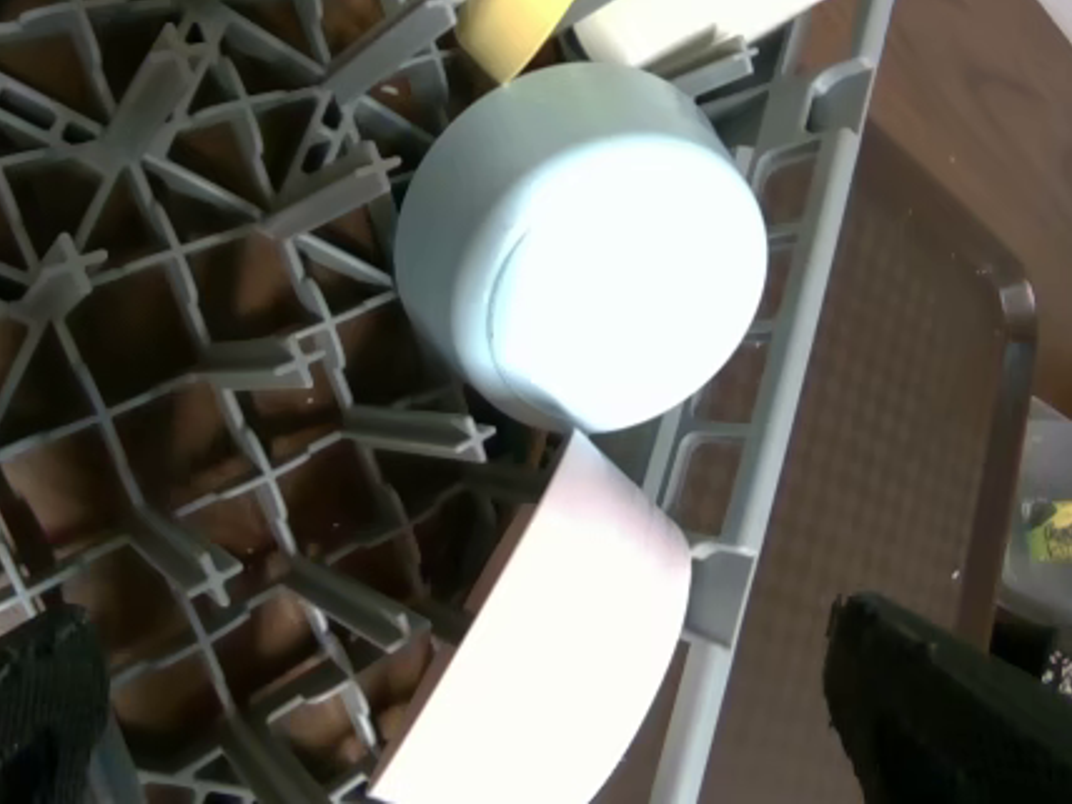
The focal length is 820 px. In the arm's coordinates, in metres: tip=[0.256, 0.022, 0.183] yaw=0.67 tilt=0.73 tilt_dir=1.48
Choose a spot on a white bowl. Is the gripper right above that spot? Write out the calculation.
White bowl: pixel (564, 639)
Going straight down, the gripper lands at: (138, 485)
Offset right in the image ~ 0.077 m
Offset up in the image ~ -0.029 m
Image right, in the arm's axes = (cos(yaw), sin(yaw)) = (cos(0.67), sin(0.67)) = (0.784, 0.621)
Image up, in the arm's axes = (-sin(yaw), cos(yaw)) = (-0.621, 0.784)
Move = offset right * image right + offset up * image up = 0.077 * (0.784, 0.621) + (-0.029) * (-0.621, 0.784) = (0.078, 0.025) m
New position = tip + move = (0.256, 0.022) + (0.078, 0.025) = (0.334, 0.047) m
Distance to move = sqrt(0.078**2 + 0.025**2) = 0.082 m
Lined up (within 0.02 m)? 0.082 >= 0.02, so no
